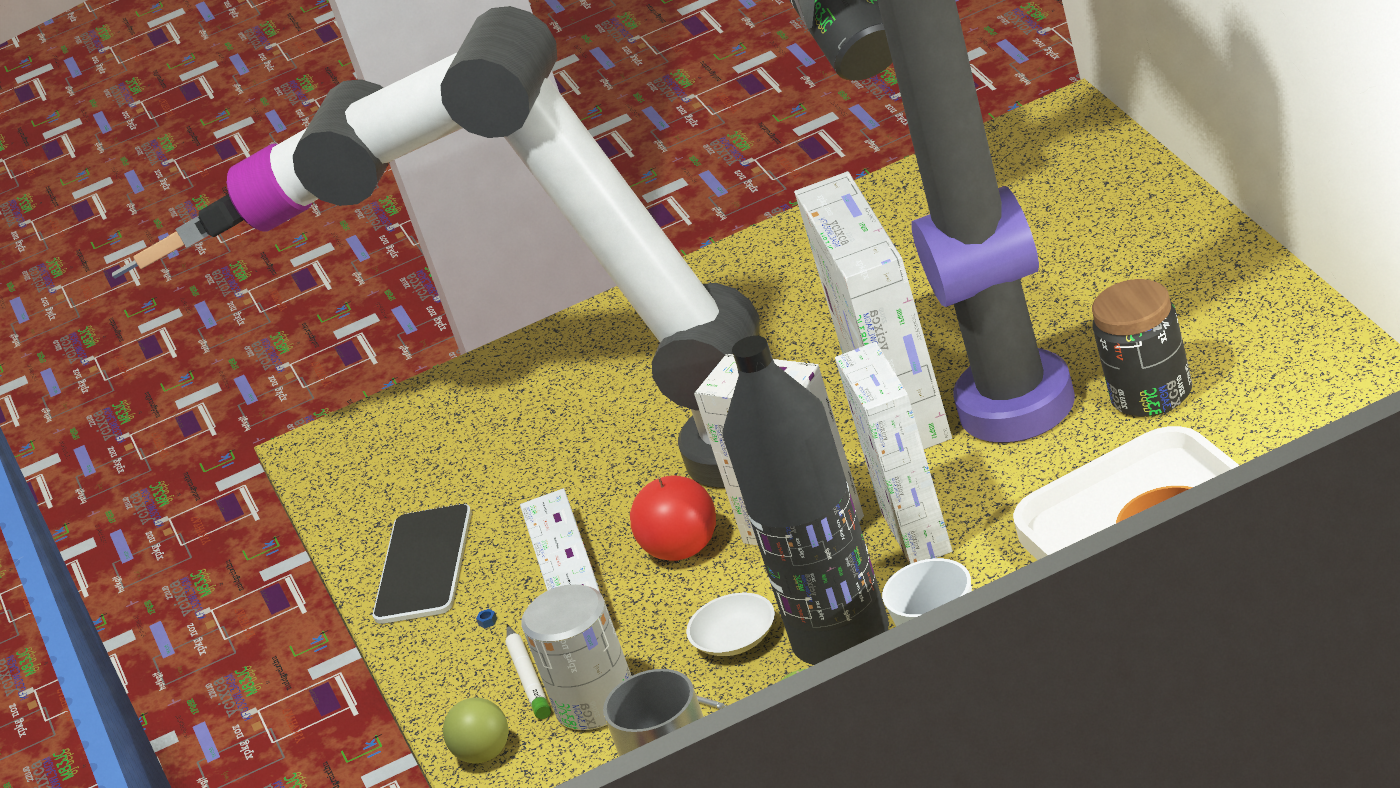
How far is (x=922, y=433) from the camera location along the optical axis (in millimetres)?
3118

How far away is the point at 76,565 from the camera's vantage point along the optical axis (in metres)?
4.526

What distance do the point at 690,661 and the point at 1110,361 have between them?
0.470 meters

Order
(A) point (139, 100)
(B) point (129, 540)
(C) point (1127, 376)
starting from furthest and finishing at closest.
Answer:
(A) point (139, 100)
(B) point (129, 540)
(C) point (1127, 376)

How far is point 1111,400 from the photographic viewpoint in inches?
121.76

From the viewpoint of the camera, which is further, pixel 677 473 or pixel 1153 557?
pixel 677 473

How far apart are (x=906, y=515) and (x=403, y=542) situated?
1.740ft

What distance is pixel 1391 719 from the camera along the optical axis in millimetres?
2392

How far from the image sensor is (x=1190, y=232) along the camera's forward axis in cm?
330.2

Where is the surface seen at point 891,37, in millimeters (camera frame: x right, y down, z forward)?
(163, -303, 2872)

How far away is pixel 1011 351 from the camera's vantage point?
3.067m

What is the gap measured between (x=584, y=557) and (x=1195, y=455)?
1.831ft

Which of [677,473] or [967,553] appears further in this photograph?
[677,473]

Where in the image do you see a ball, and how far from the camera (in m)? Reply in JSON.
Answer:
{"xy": [475, 730], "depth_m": 2.892}

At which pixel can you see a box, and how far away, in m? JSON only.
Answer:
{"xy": [893, 453], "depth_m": 2.923}

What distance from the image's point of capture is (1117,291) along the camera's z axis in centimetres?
305.9

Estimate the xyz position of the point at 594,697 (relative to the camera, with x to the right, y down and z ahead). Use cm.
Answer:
(-9.1, 26.1, 290.0)

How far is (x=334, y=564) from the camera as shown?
3.231 m

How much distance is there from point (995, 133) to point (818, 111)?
4.741 ft
